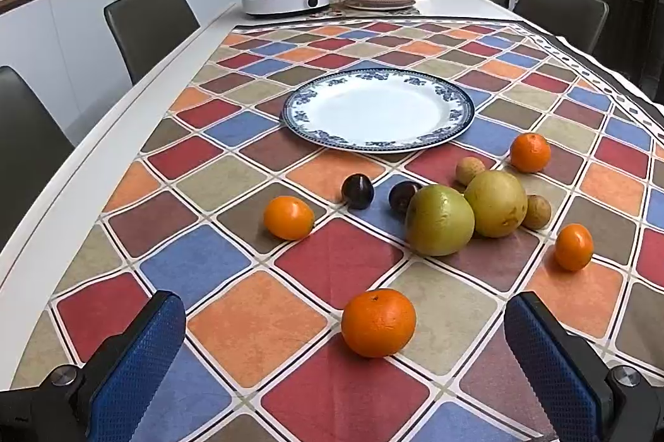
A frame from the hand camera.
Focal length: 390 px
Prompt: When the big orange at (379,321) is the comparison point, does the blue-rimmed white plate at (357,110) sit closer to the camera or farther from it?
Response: farther

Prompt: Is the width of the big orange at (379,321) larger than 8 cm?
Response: no

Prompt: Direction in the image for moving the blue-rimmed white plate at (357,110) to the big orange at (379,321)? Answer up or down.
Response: down

